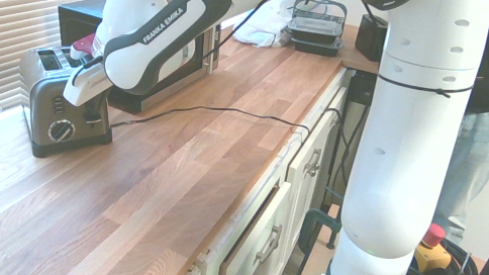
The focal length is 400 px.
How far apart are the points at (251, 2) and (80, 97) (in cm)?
37.9
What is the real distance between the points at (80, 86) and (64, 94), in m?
0.047
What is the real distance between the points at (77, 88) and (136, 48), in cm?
19.7
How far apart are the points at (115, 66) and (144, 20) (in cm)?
11.9
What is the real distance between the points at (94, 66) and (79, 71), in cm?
3.9
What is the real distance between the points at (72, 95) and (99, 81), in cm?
6.0
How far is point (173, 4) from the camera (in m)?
0.565
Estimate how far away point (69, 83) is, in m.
0.740
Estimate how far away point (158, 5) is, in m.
0.685
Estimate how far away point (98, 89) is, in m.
0.798
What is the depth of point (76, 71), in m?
0.732
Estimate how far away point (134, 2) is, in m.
0.673
